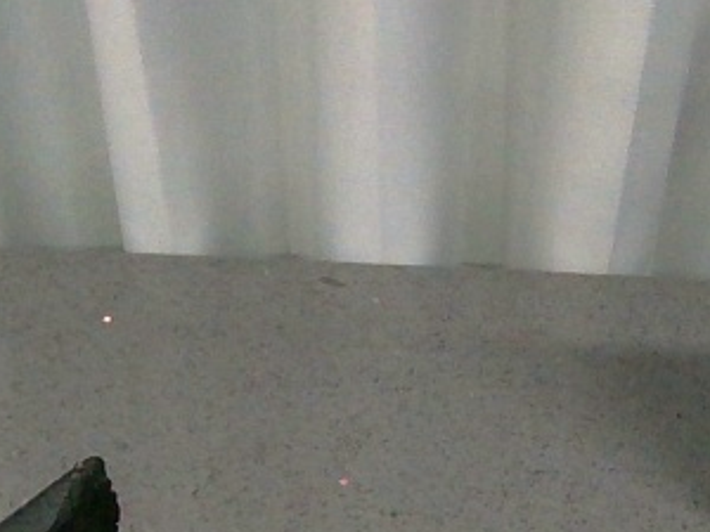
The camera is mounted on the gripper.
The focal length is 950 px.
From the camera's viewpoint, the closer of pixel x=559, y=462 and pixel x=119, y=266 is pixel x=559, y=462.
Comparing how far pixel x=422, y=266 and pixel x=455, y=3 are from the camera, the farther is pixel x=422, y=266.
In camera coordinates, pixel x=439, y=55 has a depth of 57.4 centimeters.
